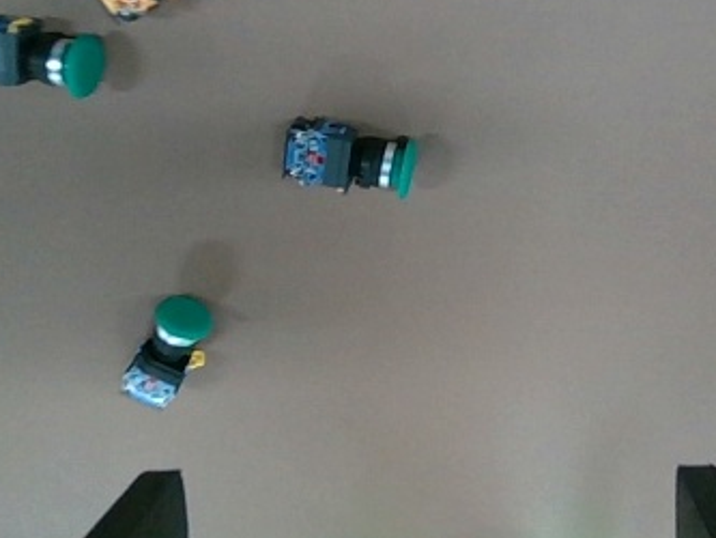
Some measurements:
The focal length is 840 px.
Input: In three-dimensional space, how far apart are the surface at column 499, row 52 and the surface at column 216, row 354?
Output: 29.6 centimeters
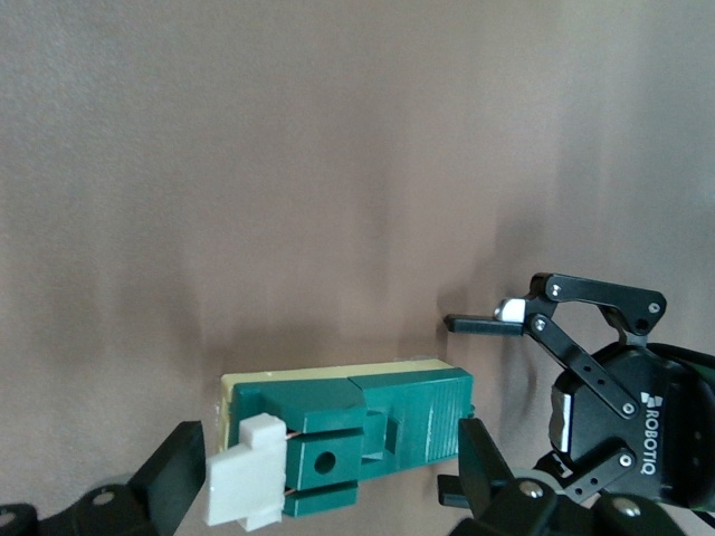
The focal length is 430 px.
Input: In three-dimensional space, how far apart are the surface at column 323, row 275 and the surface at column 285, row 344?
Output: 3.7 centimeters
